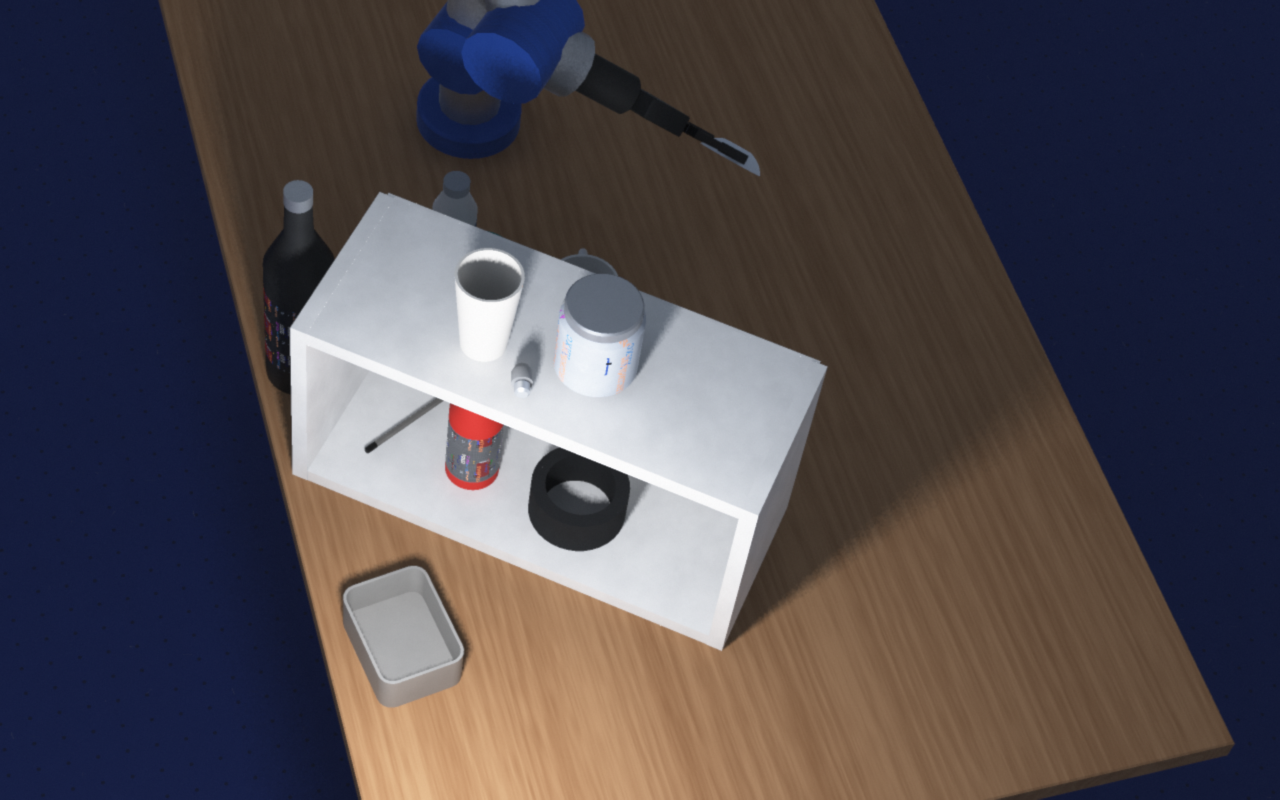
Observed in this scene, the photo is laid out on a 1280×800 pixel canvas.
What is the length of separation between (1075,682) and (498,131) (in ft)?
3.110

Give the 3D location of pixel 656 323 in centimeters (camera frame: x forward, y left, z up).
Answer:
(241.2, -1.7, 7.8)

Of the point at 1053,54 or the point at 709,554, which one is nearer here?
the point at 709,554

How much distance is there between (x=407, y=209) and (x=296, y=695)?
3.677 ft

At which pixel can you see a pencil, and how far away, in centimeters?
(402,425), 258.9 centimeters

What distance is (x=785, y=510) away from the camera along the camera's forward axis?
8.543 feet

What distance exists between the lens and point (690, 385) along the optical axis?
7.775 feet

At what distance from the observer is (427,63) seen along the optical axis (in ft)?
9.080

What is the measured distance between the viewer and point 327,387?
2501mm

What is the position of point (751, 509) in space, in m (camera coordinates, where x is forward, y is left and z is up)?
(2.289, -0.108, -0.106)

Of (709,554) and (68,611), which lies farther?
(68,611)

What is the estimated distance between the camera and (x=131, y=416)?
3.617 meters

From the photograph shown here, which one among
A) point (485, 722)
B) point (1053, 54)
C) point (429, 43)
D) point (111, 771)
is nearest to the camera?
point (485, 722)

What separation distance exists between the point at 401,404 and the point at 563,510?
0.801 ft

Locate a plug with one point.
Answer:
[522, 379]

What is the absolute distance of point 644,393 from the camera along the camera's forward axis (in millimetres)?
2358

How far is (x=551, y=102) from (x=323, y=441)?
23.57 inches

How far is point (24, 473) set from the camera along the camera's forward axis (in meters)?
3.536

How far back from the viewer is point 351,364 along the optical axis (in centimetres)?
255.7
